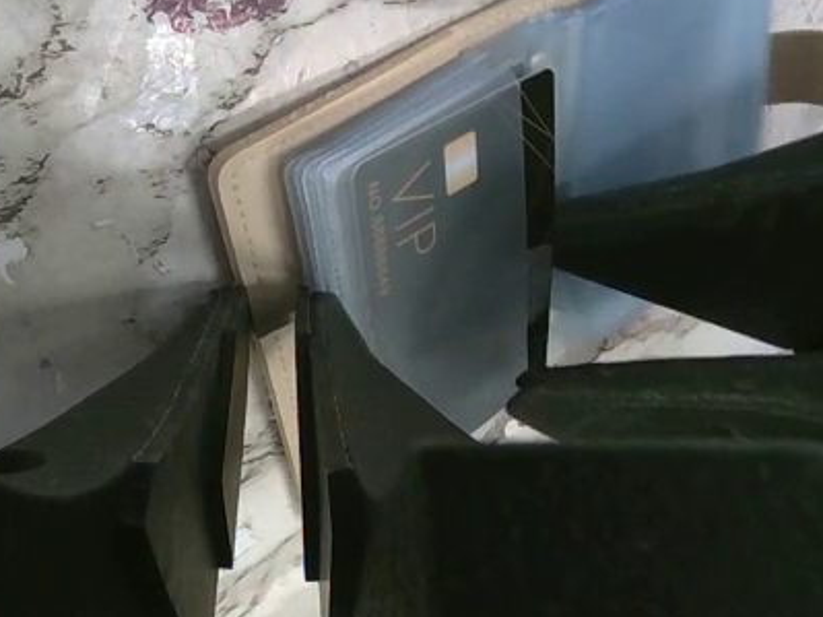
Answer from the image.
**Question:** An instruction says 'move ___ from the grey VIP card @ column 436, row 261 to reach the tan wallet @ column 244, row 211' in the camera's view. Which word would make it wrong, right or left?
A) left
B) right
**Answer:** B) right

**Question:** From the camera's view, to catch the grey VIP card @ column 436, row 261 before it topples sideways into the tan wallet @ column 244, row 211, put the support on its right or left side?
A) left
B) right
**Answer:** A) left

